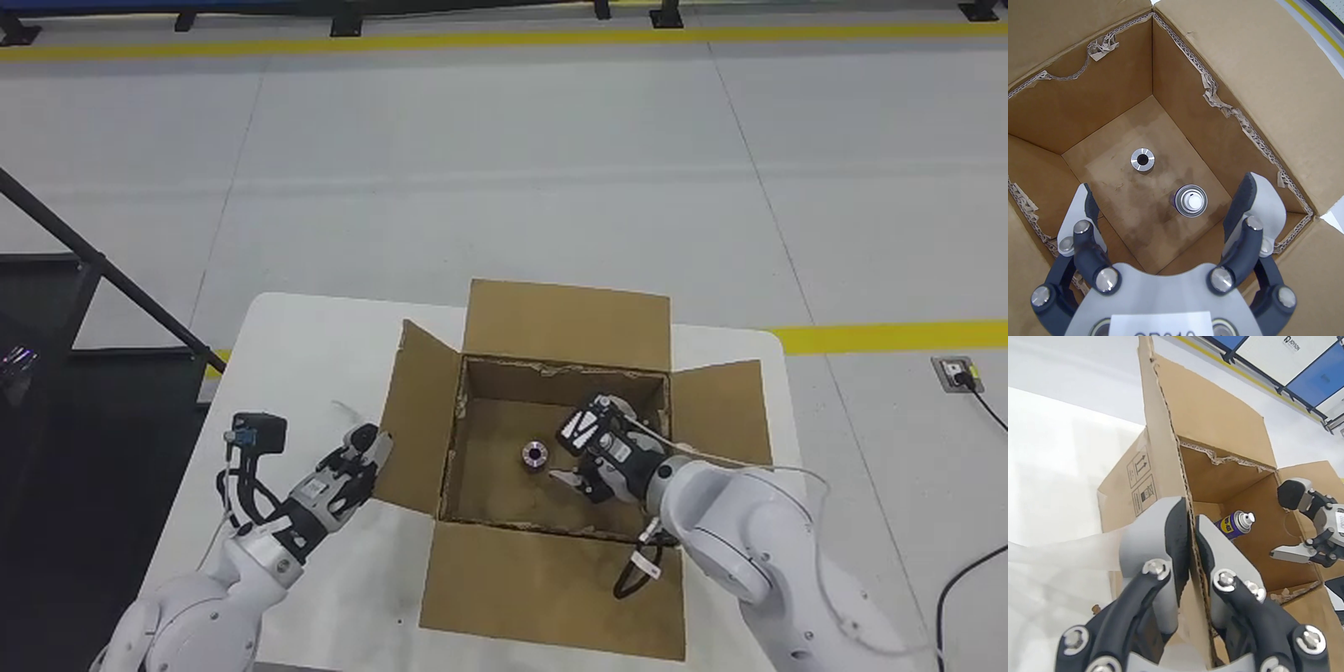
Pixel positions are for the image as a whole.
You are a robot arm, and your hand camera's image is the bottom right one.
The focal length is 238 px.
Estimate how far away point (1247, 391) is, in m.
2.89
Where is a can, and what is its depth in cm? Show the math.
Pixel: (1237, 523)
Opposite edges: (1231, 513), (1242, 535)
Apparent span = √((1242 - 1231)² + (535 - 513)²) = 25 px
Physical span ≈ 4.4 cm
Depth = focal length · physical span / apparent span = 238 · 4.4 / 25 = 41.9 cm
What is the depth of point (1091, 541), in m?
0.33
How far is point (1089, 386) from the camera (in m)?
1.29
